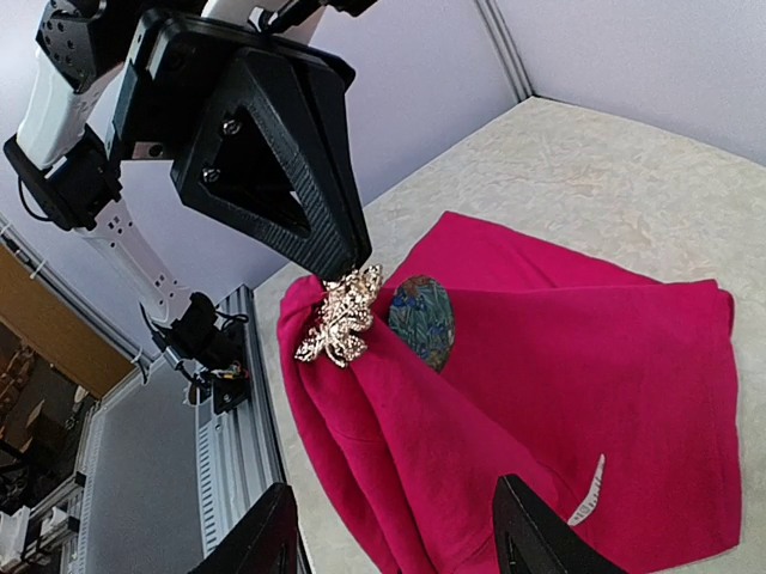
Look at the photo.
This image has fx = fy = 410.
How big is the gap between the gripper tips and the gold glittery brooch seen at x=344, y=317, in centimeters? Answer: ~5.4 cm
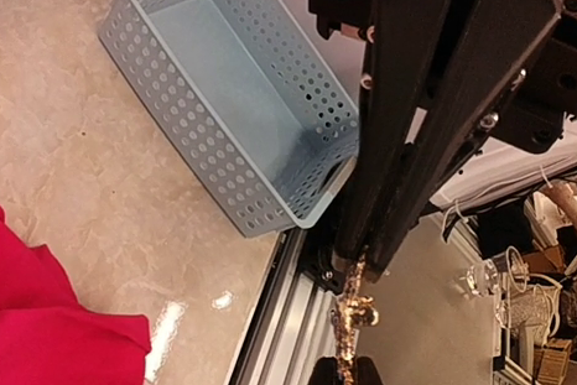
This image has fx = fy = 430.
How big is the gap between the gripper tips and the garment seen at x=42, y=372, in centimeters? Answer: ~21.0 cm
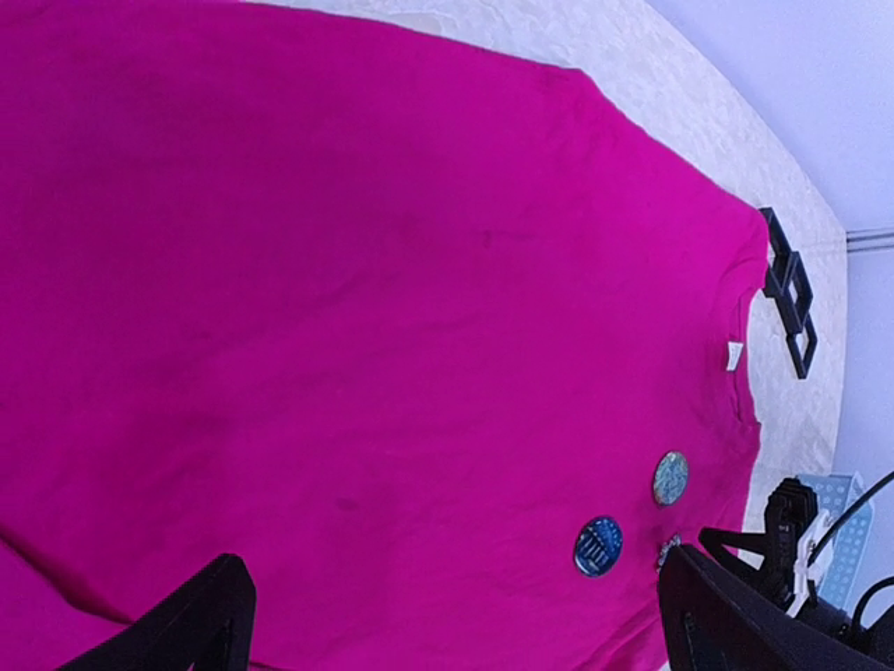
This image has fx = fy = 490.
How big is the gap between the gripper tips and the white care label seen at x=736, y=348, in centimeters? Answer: ~38.1 cm
